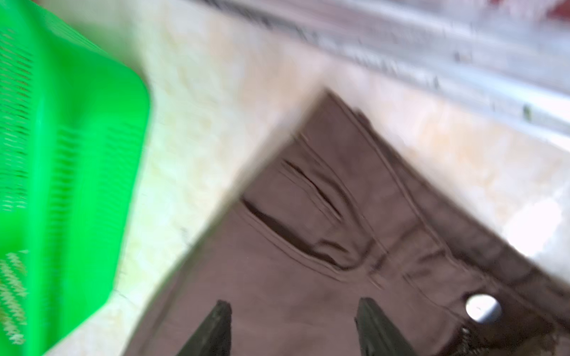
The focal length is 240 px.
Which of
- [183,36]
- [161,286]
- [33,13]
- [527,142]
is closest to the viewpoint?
[527,142]

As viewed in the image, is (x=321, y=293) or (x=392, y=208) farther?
(x=321, y=293)

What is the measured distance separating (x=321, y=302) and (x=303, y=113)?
5.46 inches

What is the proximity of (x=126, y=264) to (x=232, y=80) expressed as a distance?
257 millimetres

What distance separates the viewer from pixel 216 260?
0.234 metres

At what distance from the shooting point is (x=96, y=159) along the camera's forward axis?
0.216 metres

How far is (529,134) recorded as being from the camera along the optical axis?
127 mm

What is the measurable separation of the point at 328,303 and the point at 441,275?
83 mm

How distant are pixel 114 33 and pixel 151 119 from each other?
9.2 centimetres

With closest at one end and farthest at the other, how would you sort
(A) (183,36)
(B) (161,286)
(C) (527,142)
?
(C) (527,142) → (A) (183,36) → (B) (161,286)

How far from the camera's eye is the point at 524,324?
132 millimetres

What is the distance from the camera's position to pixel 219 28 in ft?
0.660

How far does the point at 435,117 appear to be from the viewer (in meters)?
0.144

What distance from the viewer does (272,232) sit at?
0.200 meters

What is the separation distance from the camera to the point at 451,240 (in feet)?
0.478

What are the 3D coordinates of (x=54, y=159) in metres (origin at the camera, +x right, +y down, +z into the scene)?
(-0.166, -0.012, 0.176)

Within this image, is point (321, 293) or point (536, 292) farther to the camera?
point (321, 293)

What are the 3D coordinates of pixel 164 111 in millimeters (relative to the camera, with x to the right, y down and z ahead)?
(-118, -61, 239)

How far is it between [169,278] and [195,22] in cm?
24.5

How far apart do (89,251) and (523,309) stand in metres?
0.365

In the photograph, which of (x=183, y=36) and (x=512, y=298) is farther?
(x=183, y=36)

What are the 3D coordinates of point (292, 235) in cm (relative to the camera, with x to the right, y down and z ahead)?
(0.6, 4.4, 19.2)

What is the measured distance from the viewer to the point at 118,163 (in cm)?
24.0
